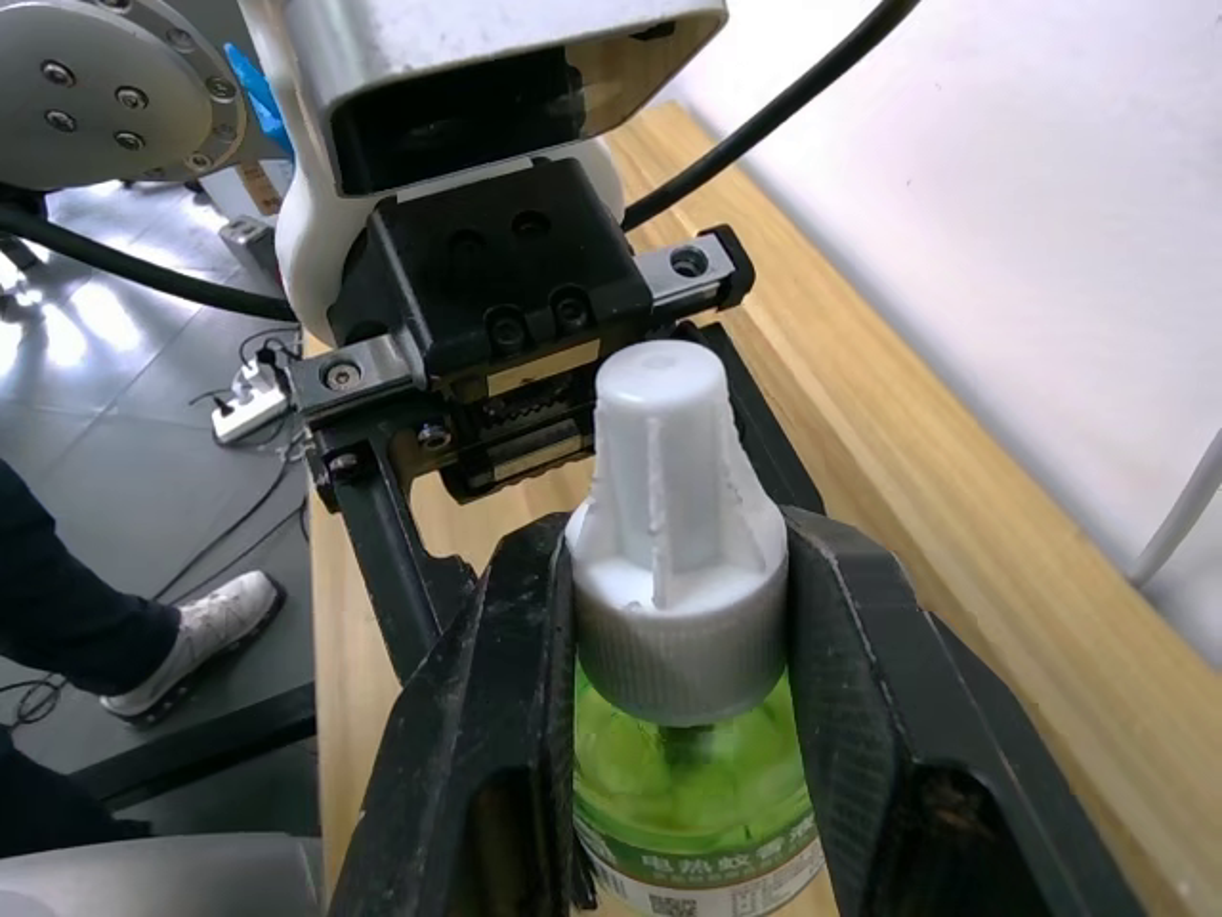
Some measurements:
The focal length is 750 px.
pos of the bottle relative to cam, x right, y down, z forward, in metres (0.010, 0.046, 0.094)
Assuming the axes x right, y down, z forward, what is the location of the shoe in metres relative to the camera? (-0.517, 0.219, 1.008)
